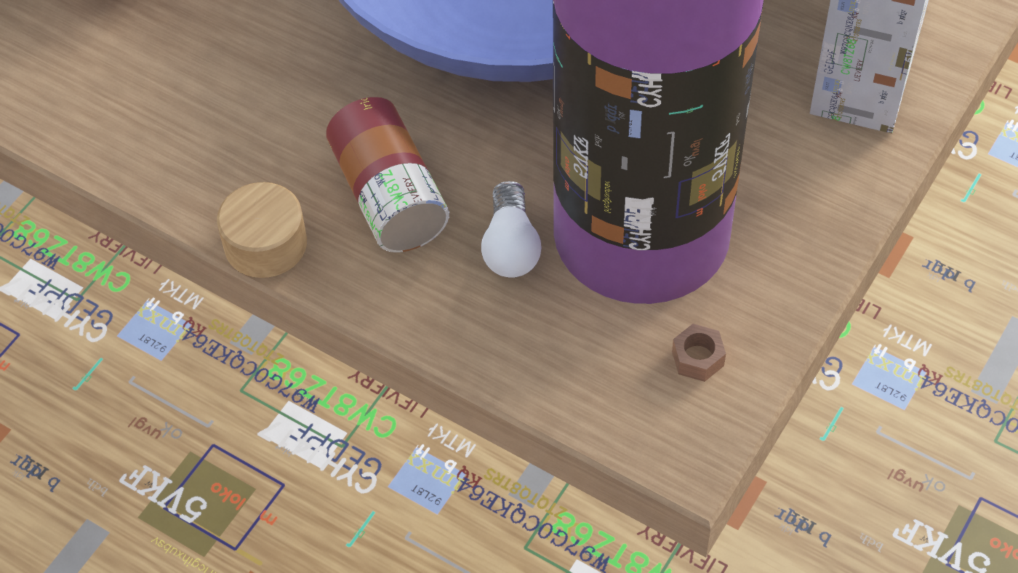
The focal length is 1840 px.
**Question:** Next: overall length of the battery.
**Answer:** approx. 6.9 cm

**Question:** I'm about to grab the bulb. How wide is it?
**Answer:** approx. 2.1 cm

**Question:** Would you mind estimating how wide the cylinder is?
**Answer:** approx. 3.5 cm

